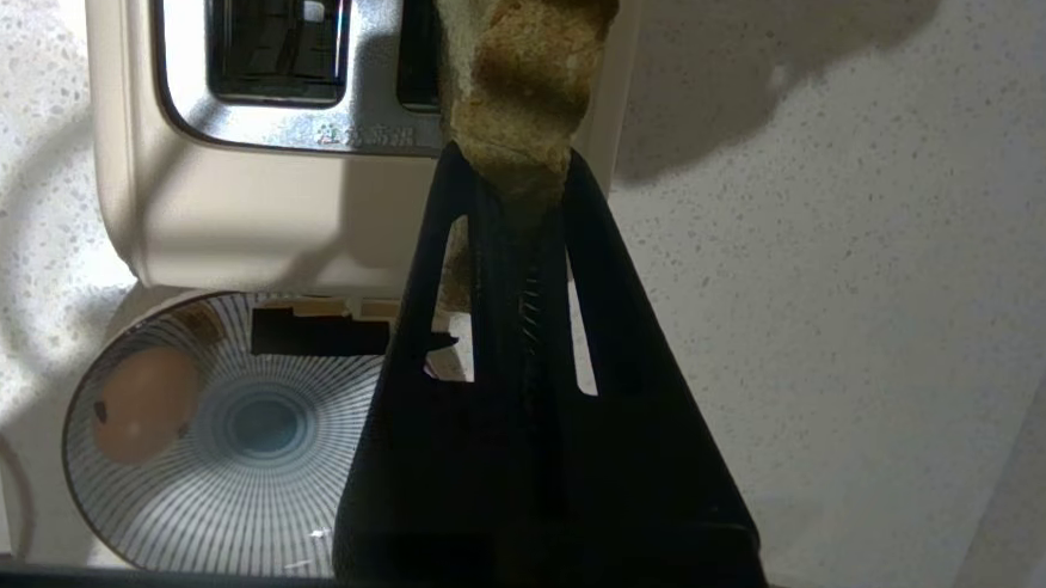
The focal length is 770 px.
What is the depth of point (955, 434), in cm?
46.3
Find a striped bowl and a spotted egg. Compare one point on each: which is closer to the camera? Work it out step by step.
Striped bowl: pixel (229, 503), depth: about 37.8 cm
Spotted egg: pixel (145, 402), depth: about 33.7 cm
Depths: 33.7 < 37.8
Closer: spotted egg
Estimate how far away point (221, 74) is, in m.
0.169
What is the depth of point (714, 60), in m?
0.360
